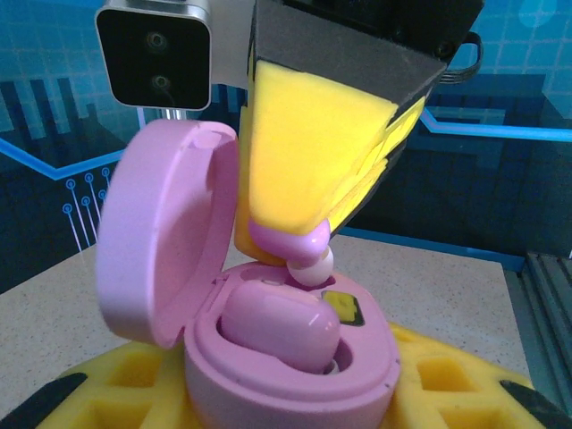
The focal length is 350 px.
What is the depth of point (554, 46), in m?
0.491
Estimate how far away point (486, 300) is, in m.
0.489
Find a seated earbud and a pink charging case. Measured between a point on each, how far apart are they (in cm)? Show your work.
Seated earbud: pixel (282, 322), depth: about 6.1 cm
Pink charging case: pixel (149, 273), depth: about 5.2 cm
Difference in the image plane: about 2.2 cm
Depth difference = 6.1 - 5.2 = 0.9 cm
Straight-line distance = sqrt(difference in the image plane^2 + depth difference^2) = sqrt(2.2^2 + 0.9^2) = 2.4 cm
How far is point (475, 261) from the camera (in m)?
0.582
